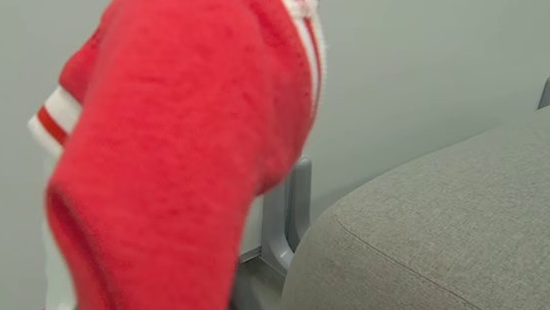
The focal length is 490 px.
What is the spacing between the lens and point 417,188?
1.914 ft

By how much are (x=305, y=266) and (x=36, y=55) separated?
38.8 centimetres

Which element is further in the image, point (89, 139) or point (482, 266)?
point (482, 266)

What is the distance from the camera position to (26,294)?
594 millimetres

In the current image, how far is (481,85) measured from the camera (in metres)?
1.241

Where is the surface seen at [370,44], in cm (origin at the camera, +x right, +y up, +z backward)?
(16.2, 19.4, -91.0)

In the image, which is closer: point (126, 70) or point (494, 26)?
point (126, 70)

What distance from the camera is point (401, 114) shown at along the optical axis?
3.480 ft

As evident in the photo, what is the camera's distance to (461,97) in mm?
1201

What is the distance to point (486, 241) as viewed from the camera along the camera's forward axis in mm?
499

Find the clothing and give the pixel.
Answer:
[184, 125]

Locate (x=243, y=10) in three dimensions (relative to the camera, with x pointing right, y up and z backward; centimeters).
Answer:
(-0.5, 2.5, -8.6)

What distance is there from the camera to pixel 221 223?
72 mm

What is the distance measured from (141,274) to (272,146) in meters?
0.035

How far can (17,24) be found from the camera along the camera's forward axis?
1.547ft

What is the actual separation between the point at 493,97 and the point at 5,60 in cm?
115.1

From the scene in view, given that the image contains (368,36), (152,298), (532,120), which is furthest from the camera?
(368,36)

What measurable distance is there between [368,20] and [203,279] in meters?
0.865
